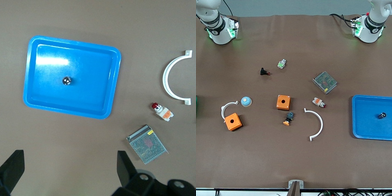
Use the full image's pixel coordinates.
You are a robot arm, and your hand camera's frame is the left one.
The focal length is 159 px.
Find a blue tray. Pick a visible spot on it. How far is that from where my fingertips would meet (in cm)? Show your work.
Where the fingertips would meet: at (70, 159), depth: about 16.4 cm
Blue tray: at (32, 98), depth: about 62.0 cm
Forward = object depth - fingertip depth = 62.0 - 16.4 = 45.6 cm
Right of the fingertips: about -18.0 cm
Down from the fingertips: about -6.8 cm
Distance = sqrt(forward^2 + right^2 + down^2) = sqrt(45.6^2 + (-18.0)^2 + (-6.8)^2) = 49.5 cm
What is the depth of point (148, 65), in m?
0.589
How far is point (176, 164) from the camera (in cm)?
64.4
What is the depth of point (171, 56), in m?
0.582
